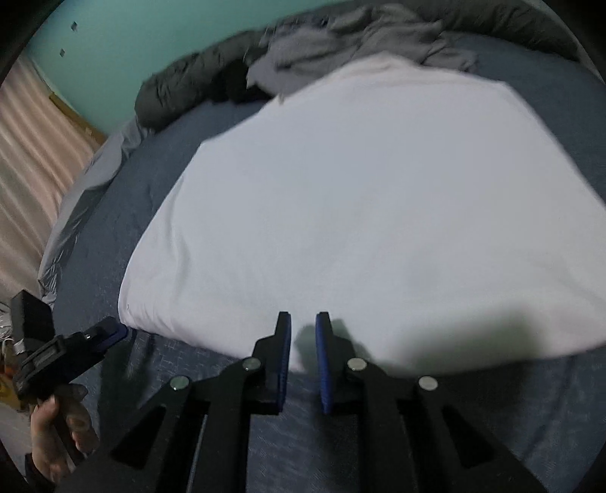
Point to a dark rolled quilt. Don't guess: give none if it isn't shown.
(182, 87)
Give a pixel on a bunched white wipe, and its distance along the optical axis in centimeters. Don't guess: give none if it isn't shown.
none
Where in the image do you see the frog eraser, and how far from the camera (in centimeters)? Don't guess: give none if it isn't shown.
none
